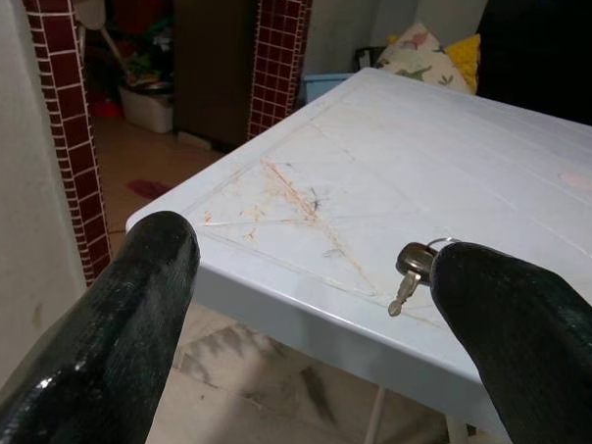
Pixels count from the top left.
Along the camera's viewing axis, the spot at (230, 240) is 301mm out.
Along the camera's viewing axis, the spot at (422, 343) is 244mm out.
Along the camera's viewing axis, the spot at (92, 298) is 65mm out.
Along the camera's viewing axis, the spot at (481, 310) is 83mm out.
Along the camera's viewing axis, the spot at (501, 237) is 369mm out.
